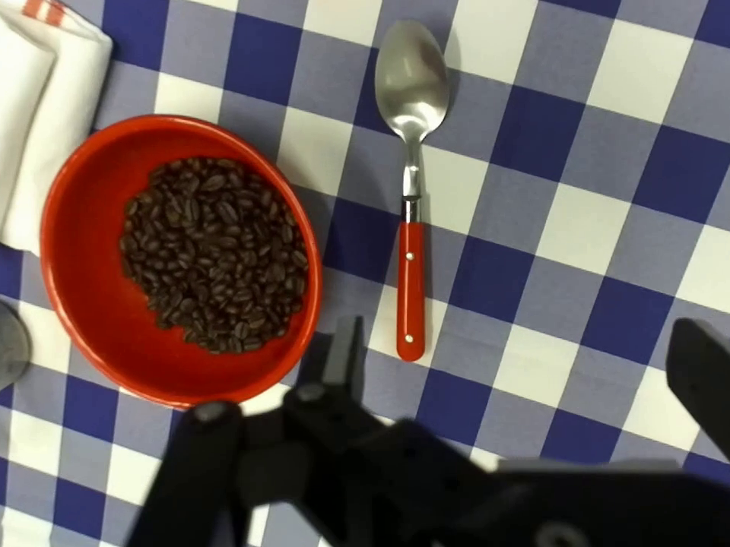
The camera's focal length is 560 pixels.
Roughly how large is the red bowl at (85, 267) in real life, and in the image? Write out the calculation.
True size ~ 15.9 cm
Opposite edges: (112, 125), (249, 398)
Size in pixels = sqrt((249 - 112)**2 + (398 - 125)**2) = 305 px
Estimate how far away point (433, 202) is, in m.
0.322
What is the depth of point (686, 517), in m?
0.087
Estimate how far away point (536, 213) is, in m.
0.315
